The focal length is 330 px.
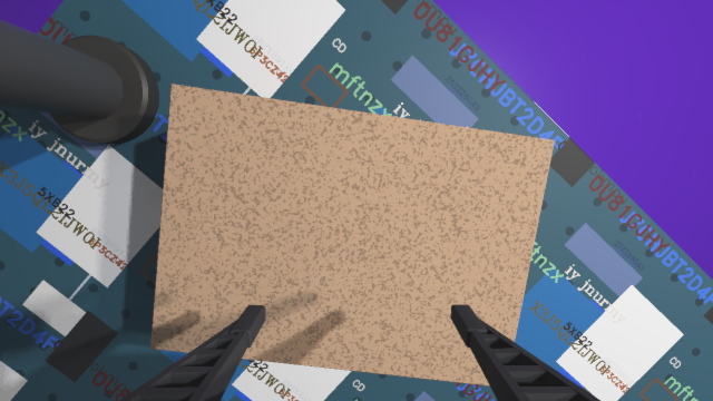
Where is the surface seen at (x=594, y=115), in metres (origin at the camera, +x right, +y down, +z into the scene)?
(0.835, -0.299, 1.163)

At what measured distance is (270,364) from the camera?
1.101ft

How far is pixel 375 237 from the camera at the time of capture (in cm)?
22.8

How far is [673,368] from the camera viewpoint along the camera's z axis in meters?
0.351

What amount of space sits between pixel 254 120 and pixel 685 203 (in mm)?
1611

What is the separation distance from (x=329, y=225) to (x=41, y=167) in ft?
0.948

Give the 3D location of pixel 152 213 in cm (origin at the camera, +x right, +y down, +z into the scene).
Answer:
(-19.4, 1.2, 31.5)

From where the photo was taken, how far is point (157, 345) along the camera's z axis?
0.231 metres

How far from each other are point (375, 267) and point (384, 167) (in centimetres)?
7.0

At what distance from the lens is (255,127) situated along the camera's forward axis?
21.7 centimetres

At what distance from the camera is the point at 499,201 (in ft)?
0.748

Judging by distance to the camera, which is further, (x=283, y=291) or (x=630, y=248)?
(x=630, y=248)

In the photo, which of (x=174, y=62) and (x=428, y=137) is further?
(x=174, y=62)

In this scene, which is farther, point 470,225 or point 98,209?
point 98,209

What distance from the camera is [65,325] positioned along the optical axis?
324 mm

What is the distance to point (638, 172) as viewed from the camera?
119.1 centimetres

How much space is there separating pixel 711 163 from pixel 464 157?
5.099 ft

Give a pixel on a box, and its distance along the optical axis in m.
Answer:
[342,233], 0.227 m
